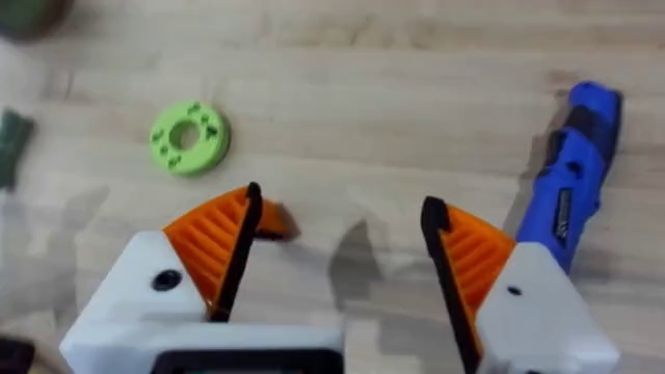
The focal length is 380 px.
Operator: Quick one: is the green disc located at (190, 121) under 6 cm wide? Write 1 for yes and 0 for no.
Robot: 0
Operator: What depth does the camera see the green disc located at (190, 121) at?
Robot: 43 cm from the camera.
